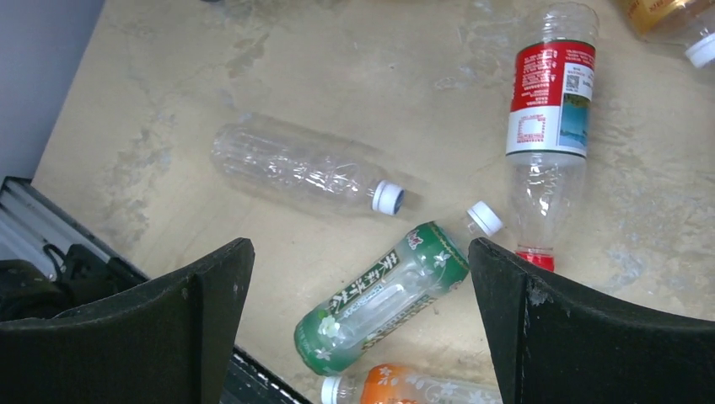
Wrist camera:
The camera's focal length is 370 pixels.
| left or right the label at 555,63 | right |
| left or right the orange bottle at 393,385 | right |
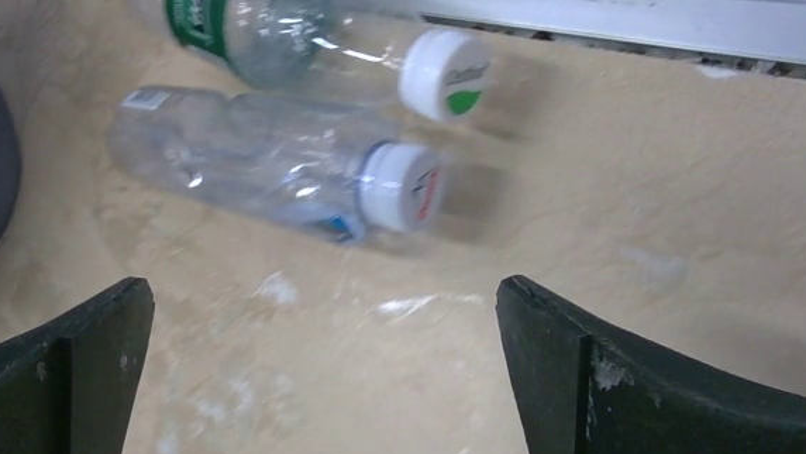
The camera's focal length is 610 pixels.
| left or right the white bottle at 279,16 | left |
